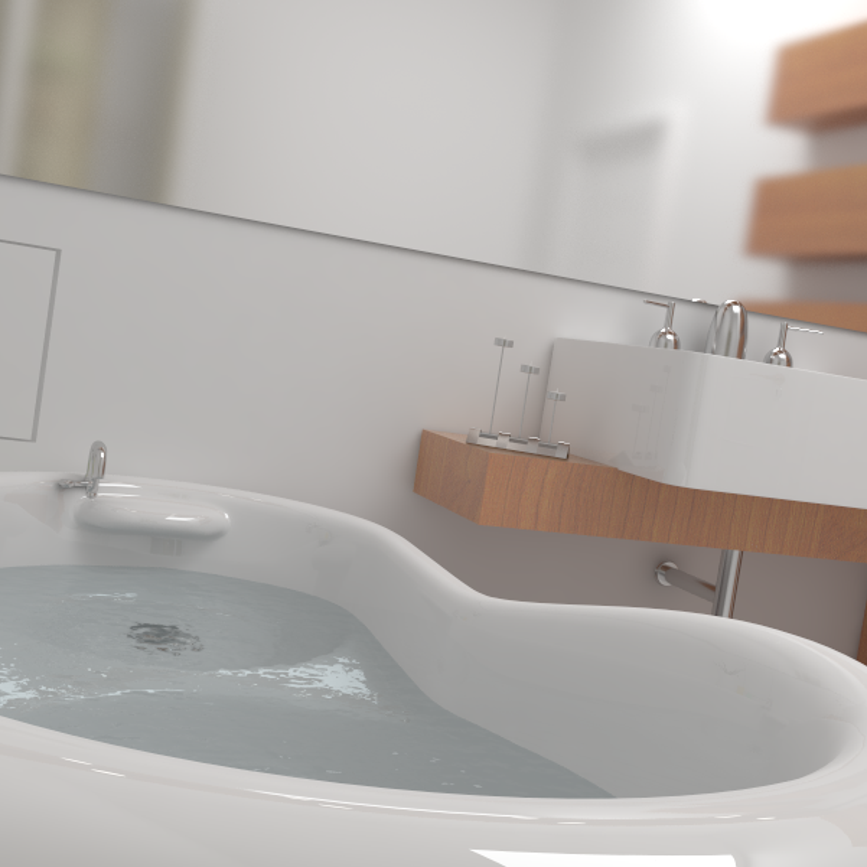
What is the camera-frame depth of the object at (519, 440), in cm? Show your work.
Edges: (510, 339), (510, 450)
Physical size across the line of sight ≈ 19.8 cm
Size in the image = 450 - 339 = 111 px
Focal length ≈ 1280 px
Depth = focal length · physical size / size in the image = 1280 · 19.8 / 111 = 228.3 cm
